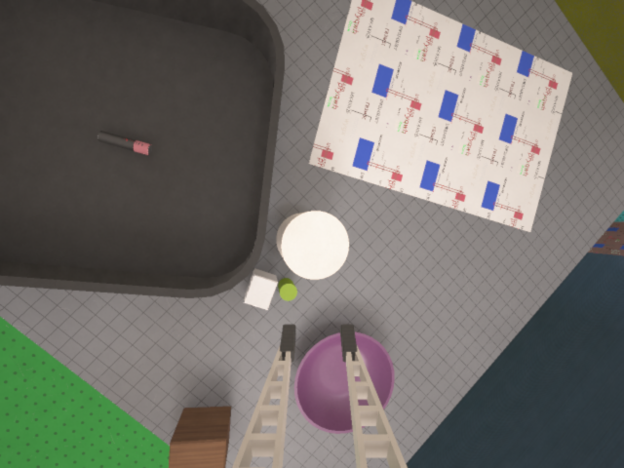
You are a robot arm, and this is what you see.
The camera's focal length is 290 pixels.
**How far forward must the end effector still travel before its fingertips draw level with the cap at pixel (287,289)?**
It's 4.4 inches.

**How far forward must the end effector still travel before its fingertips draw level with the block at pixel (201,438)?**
It's 1.1 inches.

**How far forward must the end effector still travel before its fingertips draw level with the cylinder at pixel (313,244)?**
It's 3.7 inches.

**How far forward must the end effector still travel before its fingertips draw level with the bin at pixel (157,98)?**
It's 7.6 inches.

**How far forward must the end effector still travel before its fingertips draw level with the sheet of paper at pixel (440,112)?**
It's 9.9 inches.

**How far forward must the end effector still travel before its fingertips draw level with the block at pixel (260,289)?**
It's 4.0 inches.

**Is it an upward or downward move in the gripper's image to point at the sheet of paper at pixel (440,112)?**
That's a move up.

